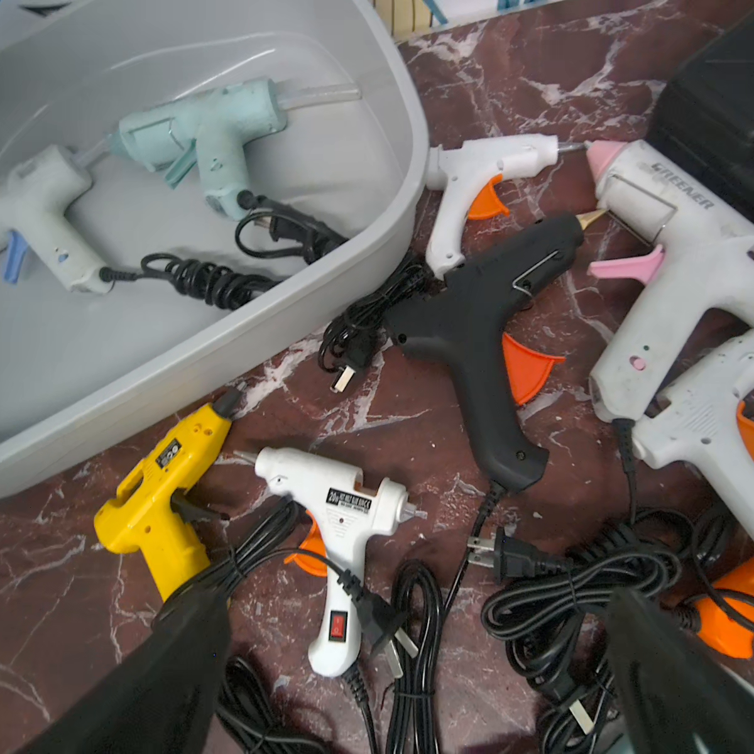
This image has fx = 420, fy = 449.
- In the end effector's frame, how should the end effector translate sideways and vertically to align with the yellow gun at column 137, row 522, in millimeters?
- Shift 189 mm to the left and 125 mm down.
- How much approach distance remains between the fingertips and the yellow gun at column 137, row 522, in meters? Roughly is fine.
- Roughly 0.15 m.
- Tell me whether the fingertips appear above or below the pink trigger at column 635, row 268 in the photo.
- The fingertips appear below the pink trigger at column 635, row 268 in the photo.
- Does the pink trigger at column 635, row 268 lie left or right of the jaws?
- Right.
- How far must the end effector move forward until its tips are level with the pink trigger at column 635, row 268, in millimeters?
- Estimated 216 mm.
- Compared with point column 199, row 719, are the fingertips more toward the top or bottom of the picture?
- The fingertips are nearer the top of the picture than point column 199, row 719.
